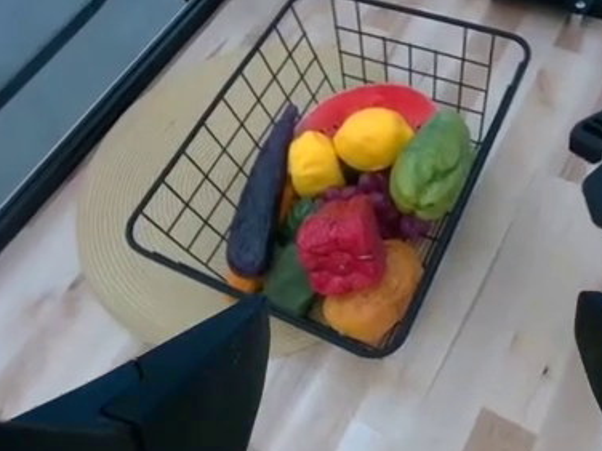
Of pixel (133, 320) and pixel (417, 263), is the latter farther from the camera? No
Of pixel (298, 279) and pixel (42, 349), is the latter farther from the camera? Yes
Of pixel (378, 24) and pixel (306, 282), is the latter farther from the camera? No
